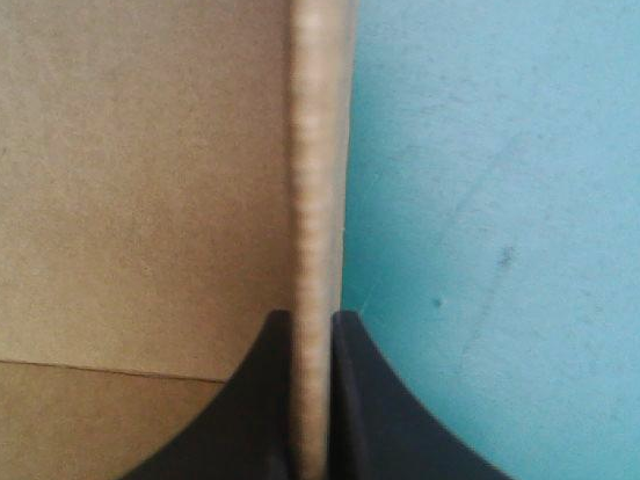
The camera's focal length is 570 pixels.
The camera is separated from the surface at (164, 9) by 14 centimetres.
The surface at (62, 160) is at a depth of 16 centimetres.
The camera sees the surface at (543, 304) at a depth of 27 centimetres.
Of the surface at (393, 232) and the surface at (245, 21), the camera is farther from the surface at (393, 232).
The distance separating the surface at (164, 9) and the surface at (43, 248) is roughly 8 centimetres.
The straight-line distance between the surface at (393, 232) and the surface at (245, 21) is 16 centimetres.
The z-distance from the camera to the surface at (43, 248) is 17 centimetres.
